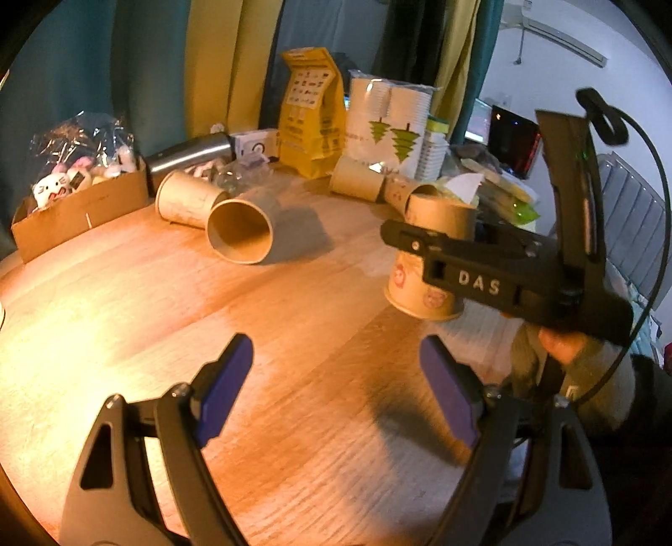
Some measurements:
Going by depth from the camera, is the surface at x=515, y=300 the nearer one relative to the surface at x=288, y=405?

yep

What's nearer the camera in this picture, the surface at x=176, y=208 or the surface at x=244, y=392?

In the depth comparison of the surface at x=176, y=208 and the surface at x=244, y=392, the closer one is the surface at x=244, y=392.

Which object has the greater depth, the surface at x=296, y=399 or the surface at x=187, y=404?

Of the pair the surface at x=296, y=399 and the surface at x=187, y=404, the one farther out is the surface at x=296, y=399.

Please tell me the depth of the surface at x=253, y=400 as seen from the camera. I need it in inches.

The estimated depth of the surface at x=253, y=400 from the camera is 6.2 inches.

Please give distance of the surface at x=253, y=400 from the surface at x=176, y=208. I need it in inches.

The direct distance between the surface at x=253, y=400 and the surface at x=176, y=208 works out to 9.5 inches.

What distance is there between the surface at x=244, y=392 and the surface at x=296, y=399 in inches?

Taking depth into account, the surface at x=244, y=392 and the surface at x=296, y=399 are 1.5 inches apart.

